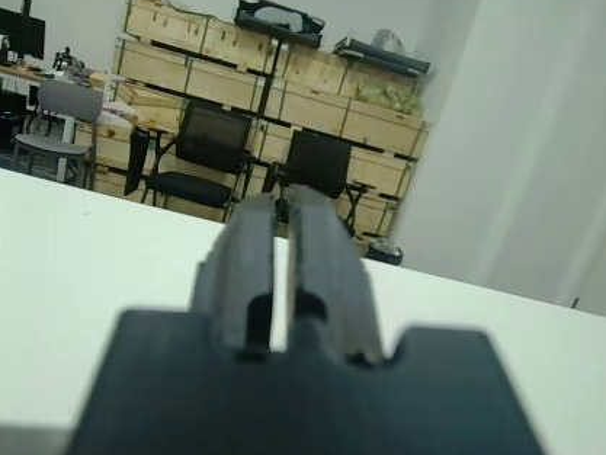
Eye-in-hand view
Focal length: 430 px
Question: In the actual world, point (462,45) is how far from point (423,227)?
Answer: 1.0 m

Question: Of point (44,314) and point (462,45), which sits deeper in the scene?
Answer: Point (462,45)

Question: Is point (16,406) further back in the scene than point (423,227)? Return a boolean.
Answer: False

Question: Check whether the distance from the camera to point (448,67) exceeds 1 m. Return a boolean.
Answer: True

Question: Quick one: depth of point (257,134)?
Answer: 2.7 m

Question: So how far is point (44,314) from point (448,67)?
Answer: 2.6 m

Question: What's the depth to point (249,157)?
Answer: 2.6 m

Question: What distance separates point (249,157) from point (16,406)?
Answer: 2.4 m

